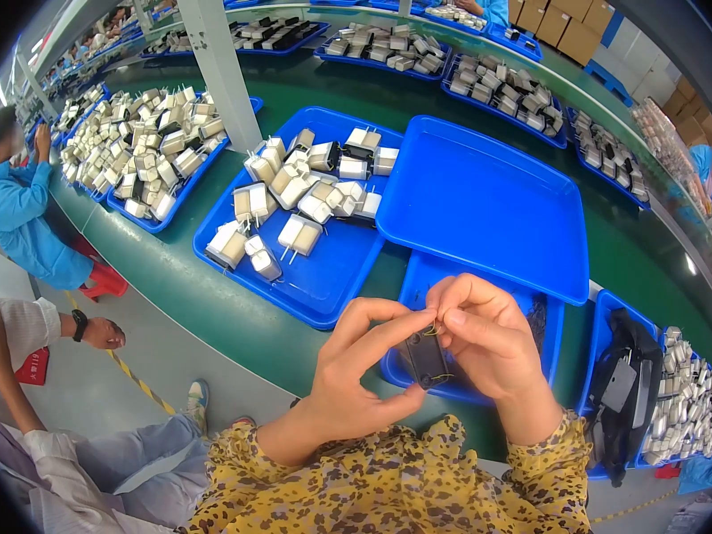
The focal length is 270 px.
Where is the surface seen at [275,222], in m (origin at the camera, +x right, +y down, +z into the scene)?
(-0.113, -0.061, 0.368)

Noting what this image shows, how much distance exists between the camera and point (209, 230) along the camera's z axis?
13.78 inches

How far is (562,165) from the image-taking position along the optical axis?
52.9 cm

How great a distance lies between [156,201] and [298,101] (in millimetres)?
462

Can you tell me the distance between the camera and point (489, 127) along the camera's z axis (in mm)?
557

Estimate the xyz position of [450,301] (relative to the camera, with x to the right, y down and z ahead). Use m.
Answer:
(0.067, 0.025, 0.184)

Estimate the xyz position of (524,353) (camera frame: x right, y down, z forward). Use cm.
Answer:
(11.8, 6.1, 15.8)

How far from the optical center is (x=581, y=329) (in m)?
0.331

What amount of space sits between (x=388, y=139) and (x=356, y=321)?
331 mm

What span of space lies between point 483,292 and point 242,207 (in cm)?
30.3

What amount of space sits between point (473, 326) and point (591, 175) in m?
0.730

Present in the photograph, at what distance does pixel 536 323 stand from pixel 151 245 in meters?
0.627

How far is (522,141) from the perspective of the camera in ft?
1.772

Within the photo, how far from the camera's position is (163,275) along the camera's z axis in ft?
1.163

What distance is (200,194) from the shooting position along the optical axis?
415mm

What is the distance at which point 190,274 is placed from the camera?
0.355 m

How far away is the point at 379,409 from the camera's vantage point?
7.18 inches

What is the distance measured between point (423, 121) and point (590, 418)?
55.1 cm
